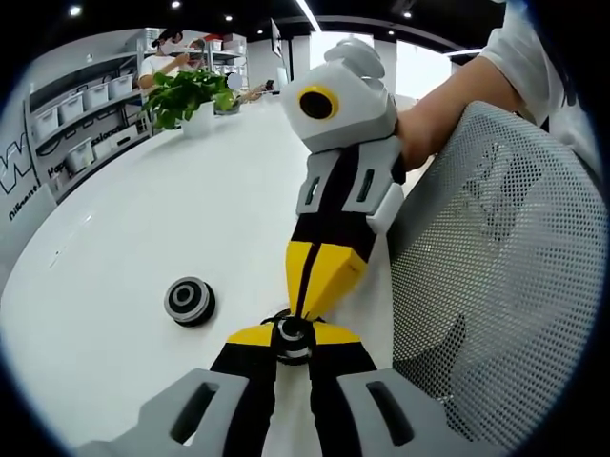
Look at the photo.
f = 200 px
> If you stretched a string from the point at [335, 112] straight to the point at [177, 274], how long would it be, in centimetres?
20.0 cm.
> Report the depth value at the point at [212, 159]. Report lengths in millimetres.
414 mm.
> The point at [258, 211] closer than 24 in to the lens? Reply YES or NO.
YES.
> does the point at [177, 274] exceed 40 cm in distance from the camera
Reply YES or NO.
NO.
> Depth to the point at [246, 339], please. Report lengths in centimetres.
8.5 cm.
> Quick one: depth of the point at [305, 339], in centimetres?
11.6 cm.
